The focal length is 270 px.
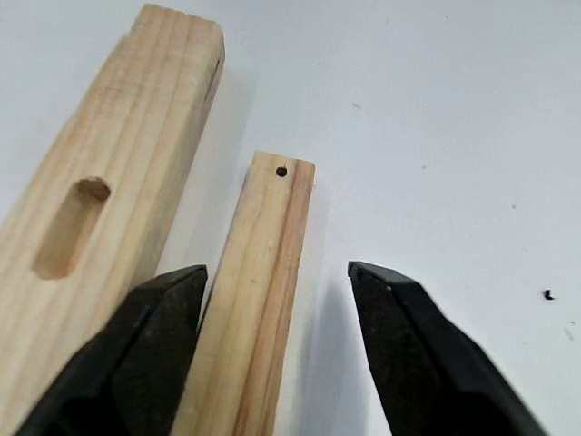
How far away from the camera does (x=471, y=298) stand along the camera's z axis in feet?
0.395

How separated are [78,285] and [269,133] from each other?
10.1 cm

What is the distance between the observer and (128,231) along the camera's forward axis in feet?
0.293

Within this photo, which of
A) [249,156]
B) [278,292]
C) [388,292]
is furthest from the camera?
[249,156]

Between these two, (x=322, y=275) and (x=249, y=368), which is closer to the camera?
(x=249, y=368)

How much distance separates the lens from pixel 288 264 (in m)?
0.101

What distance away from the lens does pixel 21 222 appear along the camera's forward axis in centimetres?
8.6

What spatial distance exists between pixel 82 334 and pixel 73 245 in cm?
3.3

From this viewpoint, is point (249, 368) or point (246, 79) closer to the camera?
point (249, 368)

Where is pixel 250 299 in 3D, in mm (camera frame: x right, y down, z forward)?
(-12, 20, 95)

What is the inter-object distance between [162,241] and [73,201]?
0.101 ft

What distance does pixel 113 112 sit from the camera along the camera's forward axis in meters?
0.104

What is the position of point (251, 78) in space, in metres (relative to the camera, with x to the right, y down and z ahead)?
(-0.018, -0.086, 0.144)

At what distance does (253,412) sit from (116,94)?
0.125 m

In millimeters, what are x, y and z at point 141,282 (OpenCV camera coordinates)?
(-49, 13, 93)

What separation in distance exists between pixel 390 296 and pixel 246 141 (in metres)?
0.100

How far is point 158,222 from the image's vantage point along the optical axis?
0.322 feet

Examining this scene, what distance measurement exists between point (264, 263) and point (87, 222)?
0.208 ft

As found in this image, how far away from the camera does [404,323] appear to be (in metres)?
0.065

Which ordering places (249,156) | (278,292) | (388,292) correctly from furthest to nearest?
(249,156)
(278,292)
(388,292)

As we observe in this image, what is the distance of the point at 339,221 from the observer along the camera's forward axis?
125 mm

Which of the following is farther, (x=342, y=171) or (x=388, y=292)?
(x=342, y=171)

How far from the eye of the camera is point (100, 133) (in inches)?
3.94
